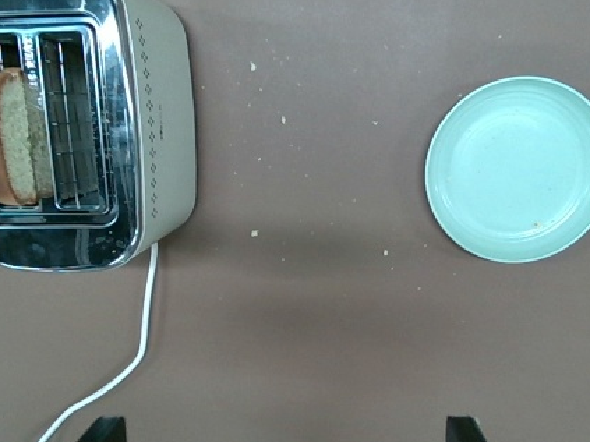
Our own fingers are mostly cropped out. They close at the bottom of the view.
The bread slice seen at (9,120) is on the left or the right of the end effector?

Left

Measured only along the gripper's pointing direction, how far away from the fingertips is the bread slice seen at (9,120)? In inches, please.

9.6 inches

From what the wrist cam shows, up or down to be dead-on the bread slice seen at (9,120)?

Up

